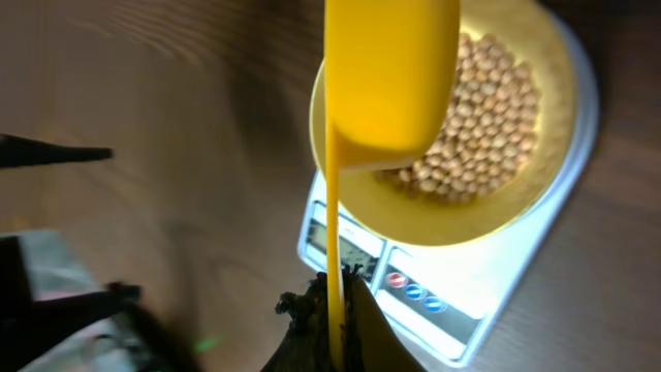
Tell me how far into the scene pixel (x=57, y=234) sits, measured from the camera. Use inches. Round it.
29 inches.
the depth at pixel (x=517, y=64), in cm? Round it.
16 centimetres.
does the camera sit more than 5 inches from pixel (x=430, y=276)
Yes.
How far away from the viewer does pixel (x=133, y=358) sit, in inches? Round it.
19 inches.
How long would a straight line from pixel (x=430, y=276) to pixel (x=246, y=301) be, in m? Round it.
0.22 metres.
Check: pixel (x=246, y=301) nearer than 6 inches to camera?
No.
